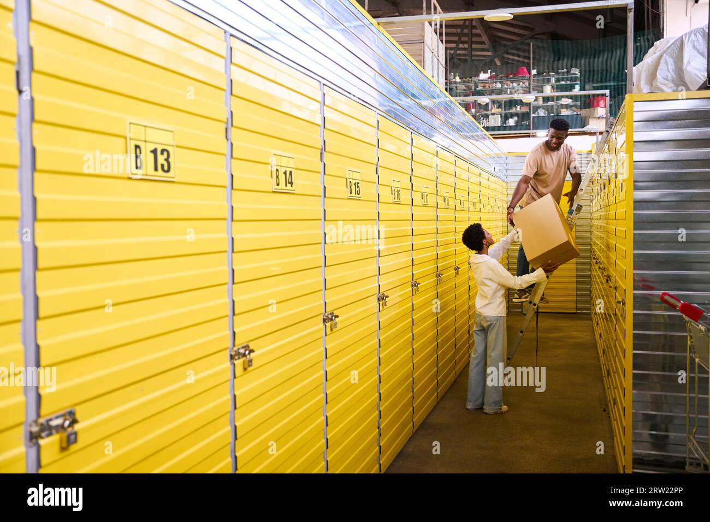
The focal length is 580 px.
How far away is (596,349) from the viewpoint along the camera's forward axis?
8.73 meters

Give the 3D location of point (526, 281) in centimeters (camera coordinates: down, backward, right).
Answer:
(19, -550, 162)

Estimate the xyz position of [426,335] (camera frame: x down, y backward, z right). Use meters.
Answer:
(0.72, -5.64, 0.69)

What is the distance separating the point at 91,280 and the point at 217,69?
1.01 m

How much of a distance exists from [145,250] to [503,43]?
25.9 meters

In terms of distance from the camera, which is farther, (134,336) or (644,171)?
(644,171)

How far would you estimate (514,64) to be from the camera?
2298 centimetres

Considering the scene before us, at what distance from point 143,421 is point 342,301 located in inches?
70.9

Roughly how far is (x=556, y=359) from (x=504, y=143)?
6297mm

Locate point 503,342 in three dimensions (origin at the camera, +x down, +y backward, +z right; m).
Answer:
(0.83, -5.95, 1.52)

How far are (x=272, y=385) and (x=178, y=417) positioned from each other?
0.68m

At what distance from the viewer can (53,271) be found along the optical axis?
4.91ft

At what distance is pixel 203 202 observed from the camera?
6.93ft

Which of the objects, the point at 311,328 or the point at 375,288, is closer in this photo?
the point at 311,328

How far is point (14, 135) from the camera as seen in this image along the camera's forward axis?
1.39 meters

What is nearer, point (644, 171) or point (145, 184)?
point (145, 184)

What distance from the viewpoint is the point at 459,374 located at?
24.1 ft

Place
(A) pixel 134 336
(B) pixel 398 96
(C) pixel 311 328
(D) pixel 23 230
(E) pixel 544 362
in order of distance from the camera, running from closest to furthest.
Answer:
(D) pixel 23 230 → (A) pixel 134 336 → (C) pixel 311 328 → (B) pixel 398 96 → (E) pixel 544 362

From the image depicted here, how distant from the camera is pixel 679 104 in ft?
11.8

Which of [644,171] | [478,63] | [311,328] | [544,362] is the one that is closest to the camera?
[311,328]

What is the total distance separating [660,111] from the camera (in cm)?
363

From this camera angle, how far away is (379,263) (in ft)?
13.9
